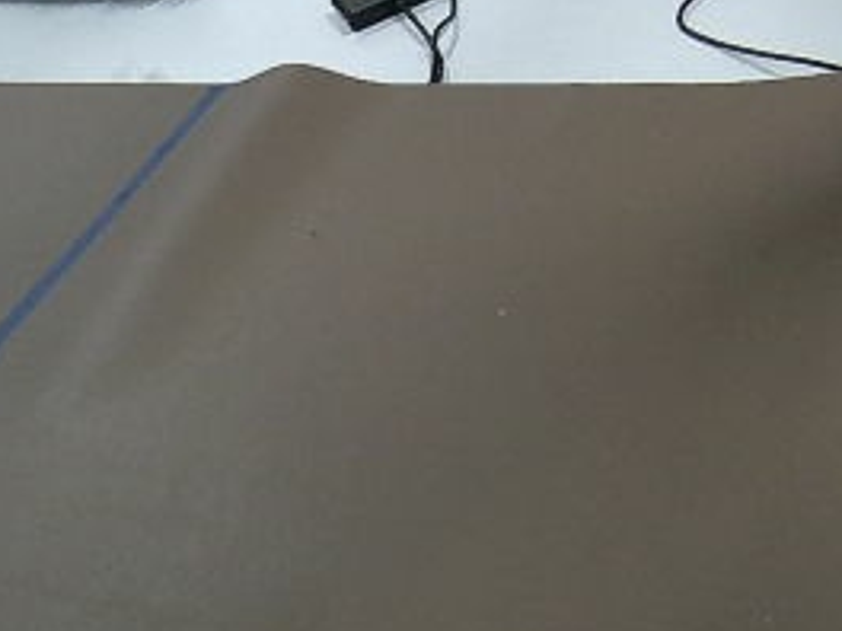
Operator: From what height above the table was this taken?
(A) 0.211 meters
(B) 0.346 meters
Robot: (B) 0.346 meters
